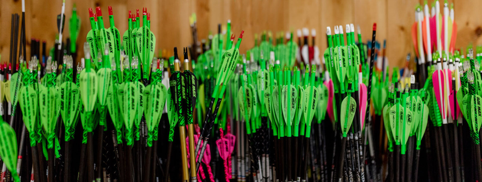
[INFO] the fluorescent green fletching at x=69, y=106 depth from viewpoint (centimeters): 50
[INFO] length of the neon pink feather at x=439, y=92 (centimeters): 7
[INFO] the fluorescent green fletching at x=69, y=106 longest dimension (centimeters): 7
[INFO] the neon pink feather at x=439, y=92 z-depth (centimeters): 59
